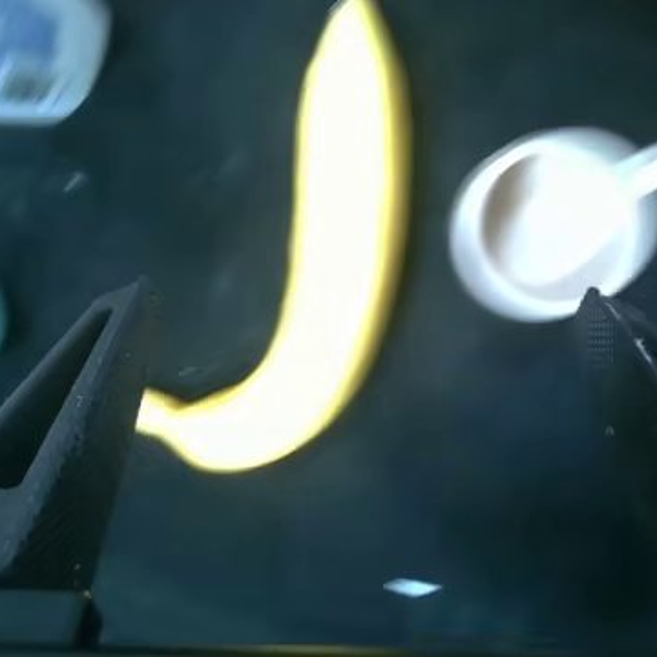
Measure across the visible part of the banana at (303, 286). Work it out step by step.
Real size ≈ 16.7 cm
Edge pixels: (214, 471), (405, 77)
Apparent size = √((405 − 214)² + (471 − 77)²) = 438 px
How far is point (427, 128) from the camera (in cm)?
20.8
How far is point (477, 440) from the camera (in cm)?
23.9
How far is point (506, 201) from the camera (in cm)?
20.3
